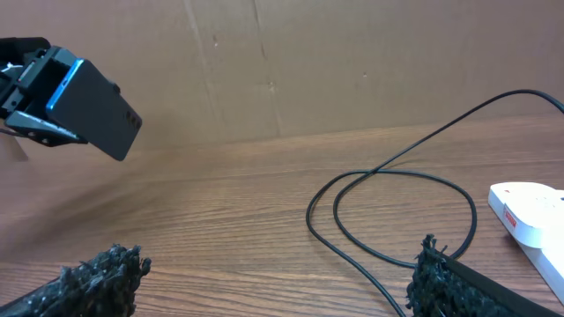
The arm's lateral step to align the jaws with the white adapter at x=525, y=202 is 23 centimeters right.
The approach depth from the fingertips to the white adapter at x=525, y=202 is about 16 centimeters.
